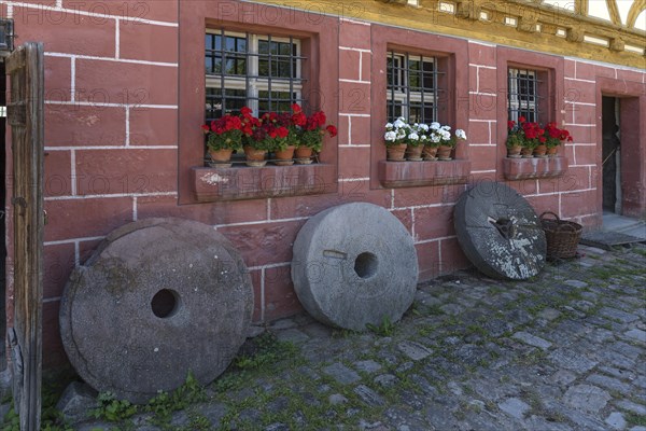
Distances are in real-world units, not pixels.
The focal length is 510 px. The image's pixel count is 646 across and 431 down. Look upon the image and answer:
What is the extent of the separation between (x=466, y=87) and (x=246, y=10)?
8.66 ft

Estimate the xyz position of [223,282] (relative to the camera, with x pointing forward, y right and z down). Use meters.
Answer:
(3.42, -0.66, 0.45)

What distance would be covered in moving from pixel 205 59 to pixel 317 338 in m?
2.29

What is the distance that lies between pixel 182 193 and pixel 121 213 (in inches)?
17.9

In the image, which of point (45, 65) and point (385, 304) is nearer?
point (45, 65)

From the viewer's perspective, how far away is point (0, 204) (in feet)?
18.6

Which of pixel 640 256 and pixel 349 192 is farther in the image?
pixel 640 256

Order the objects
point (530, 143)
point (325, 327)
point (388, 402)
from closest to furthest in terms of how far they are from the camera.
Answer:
1. point (388, 402)
2. point (325, 327)
3. point (530, 143)

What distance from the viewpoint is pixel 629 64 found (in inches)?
301

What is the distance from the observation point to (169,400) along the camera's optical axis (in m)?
3.04

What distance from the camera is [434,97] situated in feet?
18.1

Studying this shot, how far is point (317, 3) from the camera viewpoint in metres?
4.37

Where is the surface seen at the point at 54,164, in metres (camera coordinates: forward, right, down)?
(3.26, -1.71, -0.33)

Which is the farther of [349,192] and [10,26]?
[349,192]

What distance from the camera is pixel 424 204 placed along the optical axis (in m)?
5.25

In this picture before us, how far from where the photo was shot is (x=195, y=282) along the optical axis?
10.8 ft

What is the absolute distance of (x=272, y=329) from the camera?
4.10 m

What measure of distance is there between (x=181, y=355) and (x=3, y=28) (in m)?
2.22

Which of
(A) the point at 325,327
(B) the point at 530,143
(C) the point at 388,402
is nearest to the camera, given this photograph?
(C) the point at 388,402

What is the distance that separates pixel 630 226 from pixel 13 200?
812 cm

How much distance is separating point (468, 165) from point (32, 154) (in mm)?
4203

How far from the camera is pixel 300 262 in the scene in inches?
162

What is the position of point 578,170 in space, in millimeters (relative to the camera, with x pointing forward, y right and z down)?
(6980, 3488, -609)
